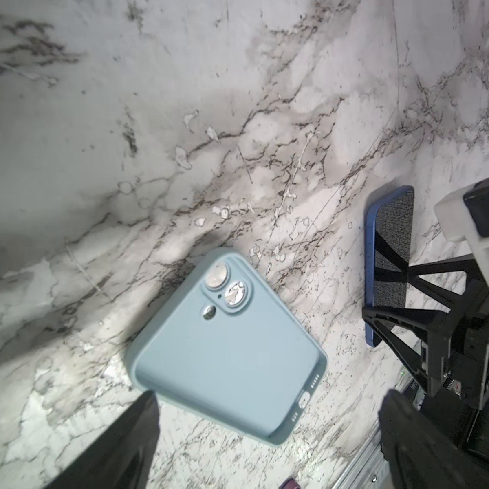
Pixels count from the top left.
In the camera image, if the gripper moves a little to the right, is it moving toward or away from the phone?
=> Toward.
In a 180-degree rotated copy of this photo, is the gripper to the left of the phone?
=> No.
